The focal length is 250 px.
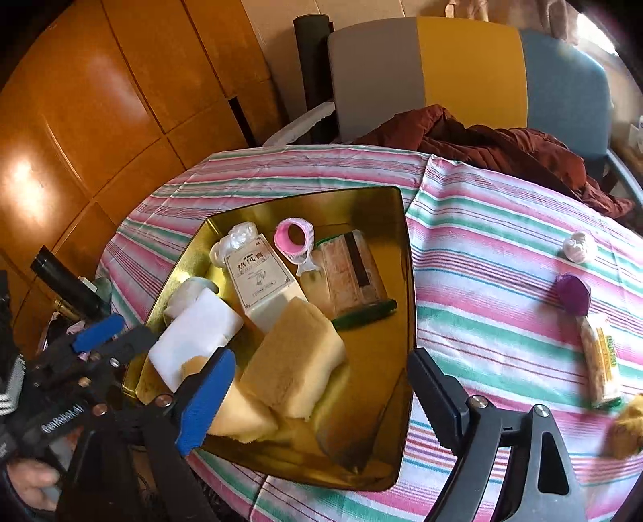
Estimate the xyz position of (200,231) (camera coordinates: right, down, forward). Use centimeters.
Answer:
(-17.2, -7.2, 32.2)

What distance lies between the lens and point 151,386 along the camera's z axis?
7.74 inches

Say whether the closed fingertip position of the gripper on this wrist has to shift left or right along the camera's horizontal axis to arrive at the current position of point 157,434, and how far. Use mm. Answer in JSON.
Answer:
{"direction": "left", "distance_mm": 52}

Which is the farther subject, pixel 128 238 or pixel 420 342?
pixel 128 238

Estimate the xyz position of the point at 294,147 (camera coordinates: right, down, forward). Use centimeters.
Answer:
(-6.3, -32.5, 53.6)

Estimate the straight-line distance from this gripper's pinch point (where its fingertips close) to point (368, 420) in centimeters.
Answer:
9.4

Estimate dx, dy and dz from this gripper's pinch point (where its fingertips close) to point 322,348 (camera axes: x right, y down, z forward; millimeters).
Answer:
(0, 9, 34)

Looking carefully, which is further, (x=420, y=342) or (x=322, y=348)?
(x=420, y=342)

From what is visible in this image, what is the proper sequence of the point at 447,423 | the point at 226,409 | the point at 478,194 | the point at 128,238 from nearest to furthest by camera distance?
the point at 447,423
the point at 226,409
the point at 478,194
the point at 128,238

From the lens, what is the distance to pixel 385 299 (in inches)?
8.32

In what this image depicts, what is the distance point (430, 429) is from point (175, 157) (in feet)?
3.76

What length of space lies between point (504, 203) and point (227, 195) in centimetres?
50.9

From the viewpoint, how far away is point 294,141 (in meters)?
0.78

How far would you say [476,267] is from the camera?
22.4 centimetres

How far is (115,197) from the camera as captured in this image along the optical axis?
63.5 centimetres

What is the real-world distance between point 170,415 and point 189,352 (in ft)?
0.46

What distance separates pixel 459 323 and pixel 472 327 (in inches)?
0.53

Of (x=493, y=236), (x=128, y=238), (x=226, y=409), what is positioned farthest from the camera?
(x=128, y=238)

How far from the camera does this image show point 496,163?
1.165 feet

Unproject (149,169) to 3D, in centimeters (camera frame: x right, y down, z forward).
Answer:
(-67.3, -44.0, 73.0)

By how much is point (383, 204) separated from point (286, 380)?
0.701ft

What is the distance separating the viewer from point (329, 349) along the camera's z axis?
169mm

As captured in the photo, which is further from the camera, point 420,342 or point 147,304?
point 147,304

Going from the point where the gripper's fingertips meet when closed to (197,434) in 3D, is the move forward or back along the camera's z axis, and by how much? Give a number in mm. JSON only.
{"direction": "back", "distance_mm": 62}

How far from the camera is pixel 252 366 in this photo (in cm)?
16.7

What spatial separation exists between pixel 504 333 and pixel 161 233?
64.3 centimetres

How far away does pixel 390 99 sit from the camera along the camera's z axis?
710mm
